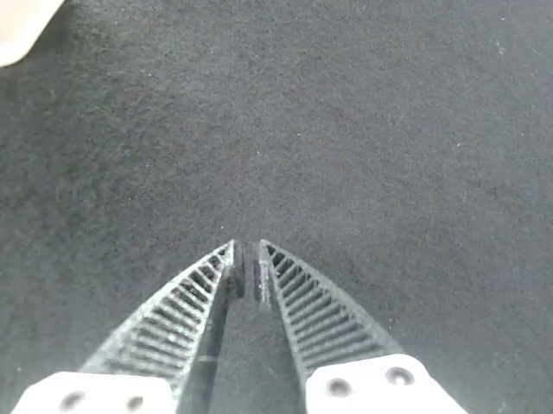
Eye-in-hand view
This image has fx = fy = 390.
Point (244,240) lies at roughly 0.178 m from the camera.
The z-distance from the camera to point (295,327) is 0.092 m.
In the real scene, point (427,136) and point (244,240) are separated by 0.120 m, point to point.
Between point (550,134) and point (79,28), the more distant from the lens is point (550,134).
Point (352,266) has a depth from the camera of 0.186 m.
The range from the camera to point (427,136) is 0.219 m.
Point (413,151) has a depth from the camera of 0.214 m.
The Euclidean distance from point (413,151) to point (352,266) measures 0.075 m.
